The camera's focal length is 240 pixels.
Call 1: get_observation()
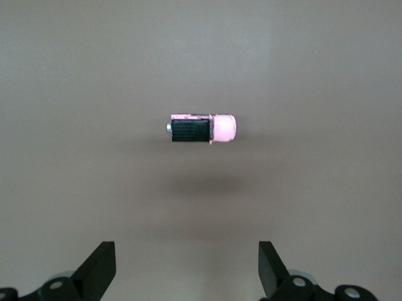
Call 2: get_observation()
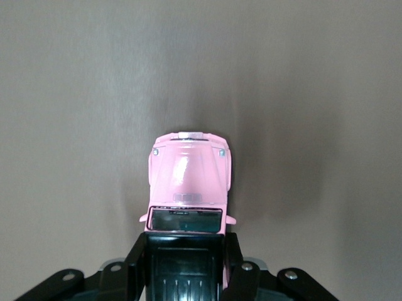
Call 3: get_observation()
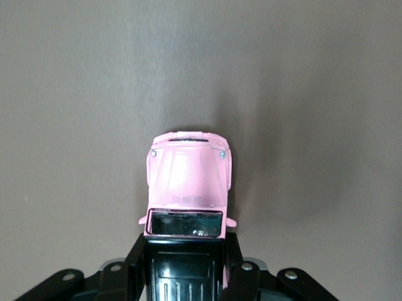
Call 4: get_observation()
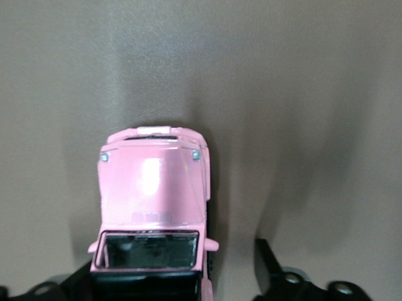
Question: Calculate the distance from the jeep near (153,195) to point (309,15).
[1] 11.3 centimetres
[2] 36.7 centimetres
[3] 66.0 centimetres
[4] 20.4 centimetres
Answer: [1] 11.3 centimetres

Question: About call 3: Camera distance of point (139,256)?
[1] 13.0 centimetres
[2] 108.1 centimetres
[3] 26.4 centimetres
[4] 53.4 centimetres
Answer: [1] 13.0 centimetres

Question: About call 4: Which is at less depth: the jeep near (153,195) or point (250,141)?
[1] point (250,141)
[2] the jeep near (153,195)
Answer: [2] the jeep near (153,195)

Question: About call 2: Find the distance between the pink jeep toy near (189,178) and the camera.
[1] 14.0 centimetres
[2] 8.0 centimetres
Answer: [1] 14.0 centimetres

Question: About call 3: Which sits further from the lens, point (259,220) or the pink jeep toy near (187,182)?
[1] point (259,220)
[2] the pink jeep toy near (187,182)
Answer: [1] point (259,220)

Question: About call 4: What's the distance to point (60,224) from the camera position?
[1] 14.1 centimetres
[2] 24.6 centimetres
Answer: [1] 14.1 centimetres

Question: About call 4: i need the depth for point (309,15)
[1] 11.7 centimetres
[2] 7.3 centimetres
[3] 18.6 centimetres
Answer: [1] 11.7 centimetres

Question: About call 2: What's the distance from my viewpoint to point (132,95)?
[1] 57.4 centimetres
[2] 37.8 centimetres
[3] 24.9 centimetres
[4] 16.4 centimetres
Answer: [4] 16.4 centimetres

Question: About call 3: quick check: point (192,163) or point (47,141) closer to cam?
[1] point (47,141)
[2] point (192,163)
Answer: [2] point (192,163)

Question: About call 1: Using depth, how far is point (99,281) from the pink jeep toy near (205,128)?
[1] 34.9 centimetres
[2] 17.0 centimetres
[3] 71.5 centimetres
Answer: [1] 34.9 centimetres

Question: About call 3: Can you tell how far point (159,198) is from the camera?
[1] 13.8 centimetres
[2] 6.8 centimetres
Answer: [1] 13.8 centimetres

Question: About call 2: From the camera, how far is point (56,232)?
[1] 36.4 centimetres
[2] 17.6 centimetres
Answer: [2] 17.6 centimetres

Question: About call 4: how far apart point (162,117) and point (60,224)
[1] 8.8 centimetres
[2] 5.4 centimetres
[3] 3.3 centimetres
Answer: [1] 8.8 centimetres

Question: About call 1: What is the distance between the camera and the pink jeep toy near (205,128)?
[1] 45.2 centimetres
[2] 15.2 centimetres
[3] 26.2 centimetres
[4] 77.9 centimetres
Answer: [1] 45.2 centimetres

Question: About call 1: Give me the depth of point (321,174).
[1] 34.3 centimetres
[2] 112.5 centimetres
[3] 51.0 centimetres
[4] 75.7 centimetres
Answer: [3] 51.0 centimetres

